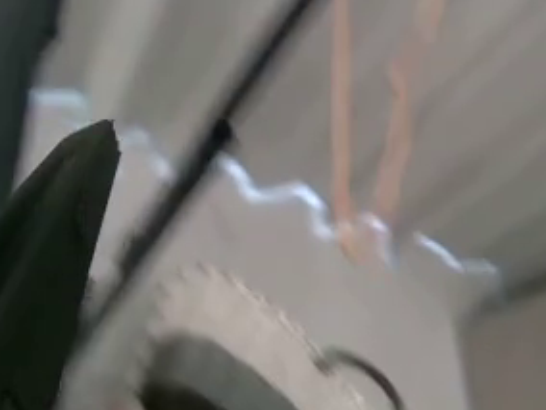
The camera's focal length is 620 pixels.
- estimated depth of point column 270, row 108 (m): 1.31
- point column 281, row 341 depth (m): 0.84
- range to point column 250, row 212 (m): 1.50
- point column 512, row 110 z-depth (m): 1.24
